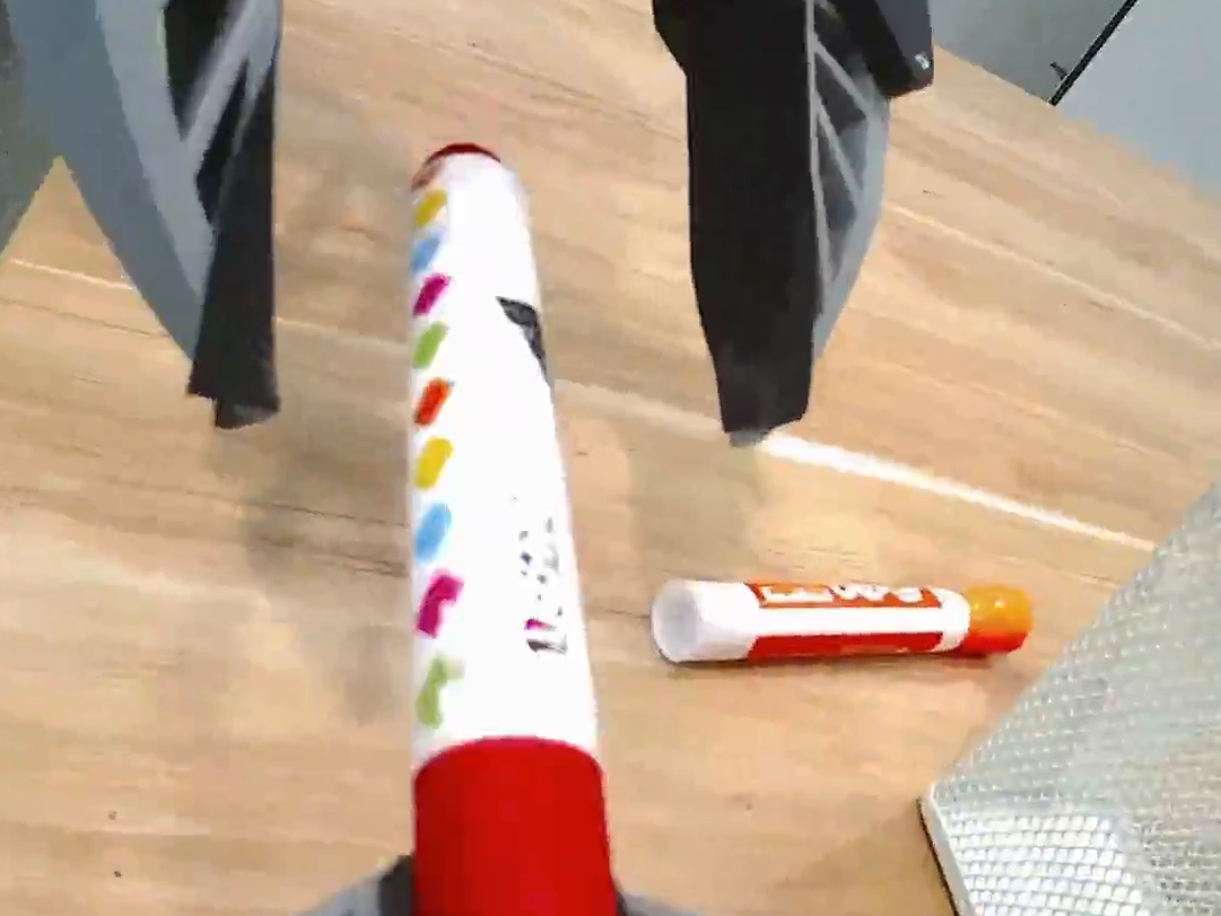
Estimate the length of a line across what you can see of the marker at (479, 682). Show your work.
Actual size ≈ 1.6 cm
Edges: (414, 688), (589, 673)
Size in the image = √((589 − 414)² + (688 − 673)²) = 176 px
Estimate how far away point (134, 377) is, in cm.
23.9
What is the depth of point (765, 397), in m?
0.16
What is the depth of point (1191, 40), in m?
1.82
